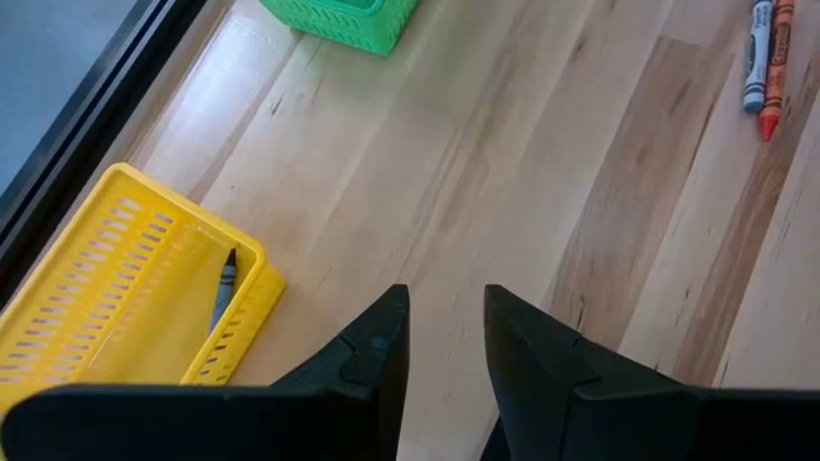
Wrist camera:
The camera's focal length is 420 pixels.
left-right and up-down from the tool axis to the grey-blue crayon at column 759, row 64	0.182 metres to the right, 0.066 metres up
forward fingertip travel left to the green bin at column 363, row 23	0.171 metres
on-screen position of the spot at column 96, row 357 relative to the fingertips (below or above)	Below
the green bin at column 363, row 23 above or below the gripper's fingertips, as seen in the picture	Above
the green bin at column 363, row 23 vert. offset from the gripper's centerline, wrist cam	0.089 metres up
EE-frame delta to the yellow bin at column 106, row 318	0.200 metres to the left, 0.080 metres down, 0.124 metres forward
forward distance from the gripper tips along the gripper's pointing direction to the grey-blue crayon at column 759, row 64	0.152 metres
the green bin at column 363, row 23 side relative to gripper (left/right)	Left
